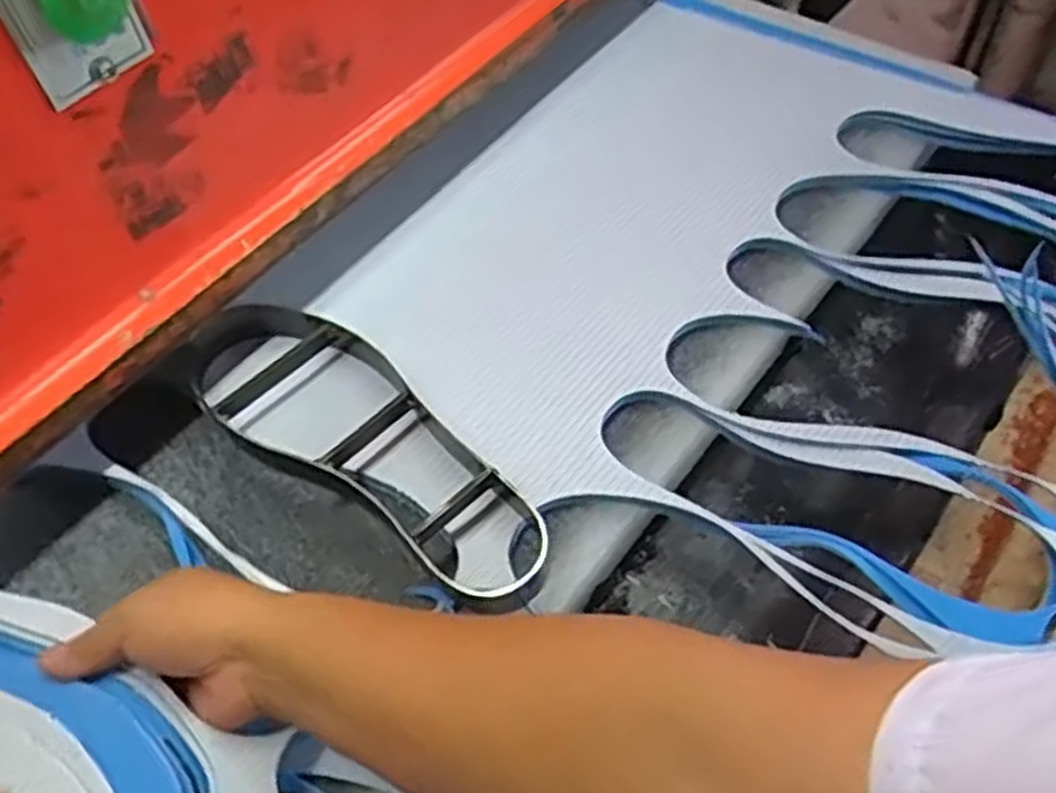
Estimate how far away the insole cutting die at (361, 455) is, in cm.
54.9
